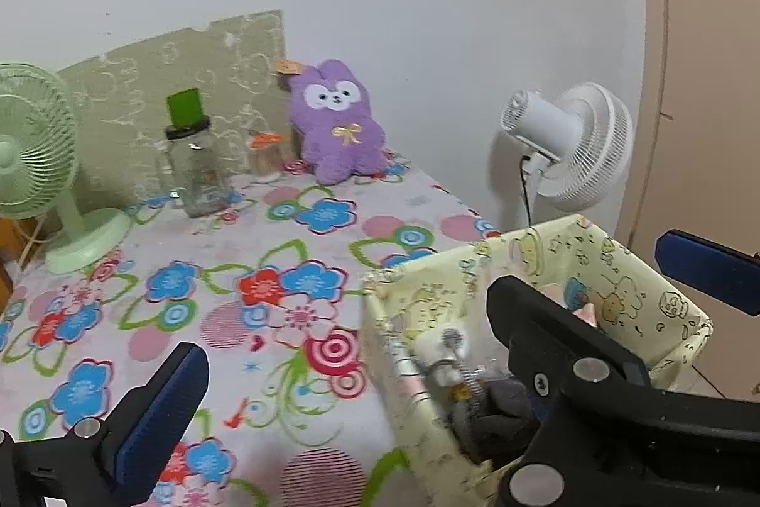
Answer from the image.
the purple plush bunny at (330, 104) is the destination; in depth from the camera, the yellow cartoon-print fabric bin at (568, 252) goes farther
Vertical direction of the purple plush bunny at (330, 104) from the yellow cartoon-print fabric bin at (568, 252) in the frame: up
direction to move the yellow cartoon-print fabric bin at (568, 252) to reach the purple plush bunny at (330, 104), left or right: left
